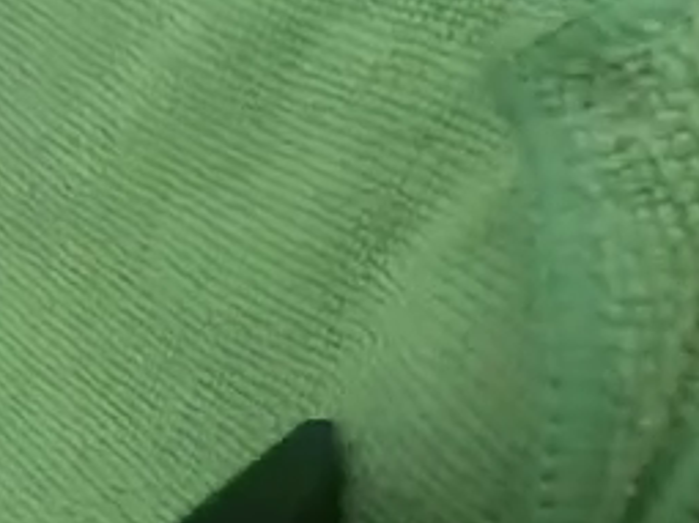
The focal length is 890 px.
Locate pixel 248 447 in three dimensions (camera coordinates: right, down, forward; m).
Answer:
(-0.014, 0.026, 0.122)

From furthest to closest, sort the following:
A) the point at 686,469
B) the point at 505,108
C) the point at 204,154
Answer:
the point at 204,154
the point at 505,108
the point at 686,469

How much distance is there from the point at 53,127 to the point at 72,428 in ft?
0.16

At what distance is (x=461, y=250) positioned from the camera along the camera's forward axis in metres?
0.10

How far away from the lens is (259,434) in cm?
12.1

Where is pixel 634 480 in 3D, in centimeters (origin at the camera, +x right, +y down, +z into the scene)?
(2.8, 2.1, 8.5)

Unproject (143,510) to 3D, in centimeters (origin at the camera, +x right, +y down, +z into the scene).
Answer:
(-3.0, 3.7, 13.1)

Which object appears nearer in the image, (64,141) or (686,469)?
(686,469)

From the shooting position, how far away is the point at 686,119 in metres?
0.09

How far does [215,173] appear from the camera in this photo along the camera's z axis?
128 millimetres

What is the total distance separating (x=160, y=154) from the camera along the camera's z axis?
0.13m

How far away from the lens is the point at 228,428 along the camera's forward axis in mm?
124

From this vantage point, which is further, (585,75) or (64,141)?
(64,141)

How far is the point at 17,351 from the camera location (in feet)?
0.48

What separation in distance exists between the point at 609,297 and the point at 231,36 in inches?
2.67

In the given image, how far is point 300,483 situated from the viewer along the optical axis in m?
0.08

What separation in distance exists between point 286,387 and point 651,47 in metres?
0.06

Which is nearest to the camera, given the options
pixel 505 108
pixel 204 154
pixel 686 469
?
pixel 686 469

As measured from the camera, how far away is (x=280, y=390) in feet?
0.39

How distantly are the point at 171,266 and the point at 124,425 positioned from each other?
2.5 centimetres

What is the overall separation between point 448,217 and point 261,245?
0.094 ft

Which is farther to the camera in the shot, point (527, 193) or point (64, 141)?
point (64, 141)

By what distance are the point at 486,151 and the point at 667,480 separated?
0.04m
